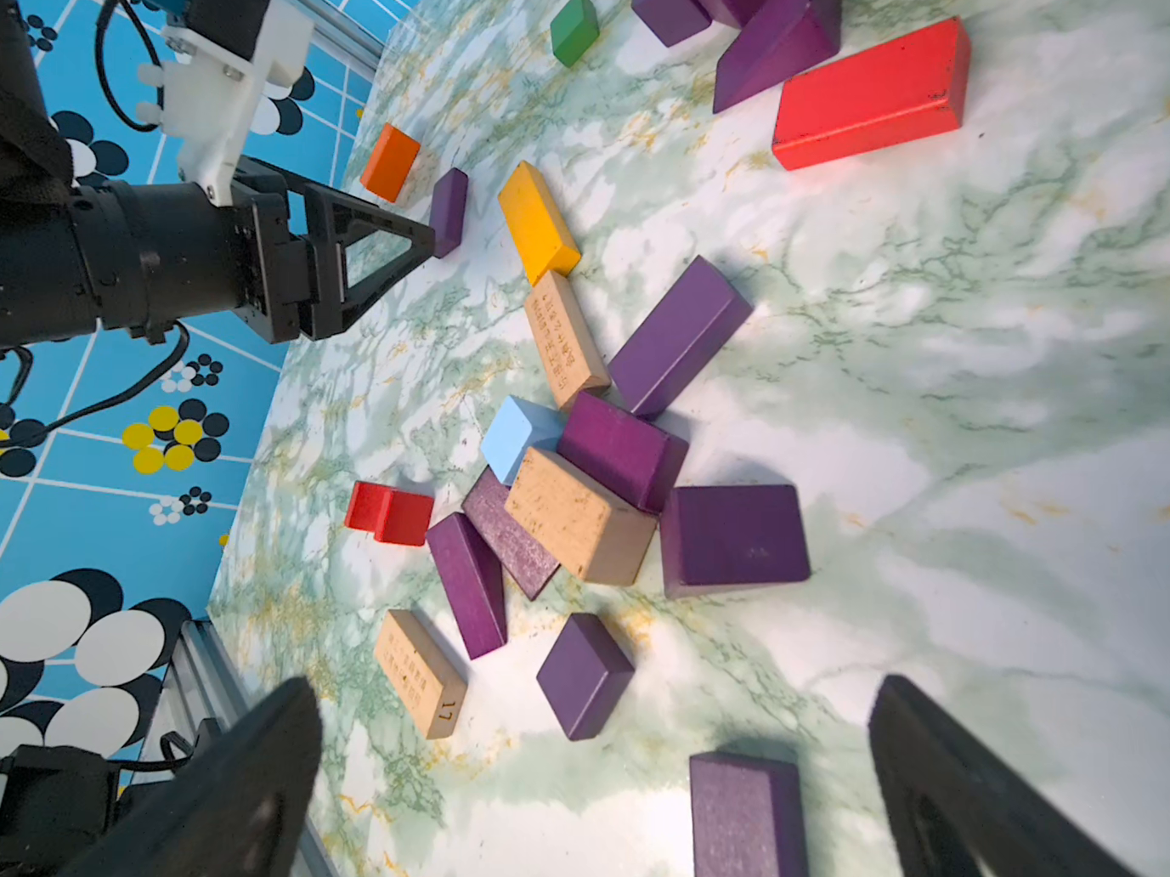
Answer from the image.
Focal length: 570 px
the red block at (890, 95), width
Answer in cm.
3.3

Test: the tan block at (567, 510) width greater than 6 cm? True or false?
False.

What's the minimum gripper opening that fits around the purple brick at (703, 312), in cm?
3.0

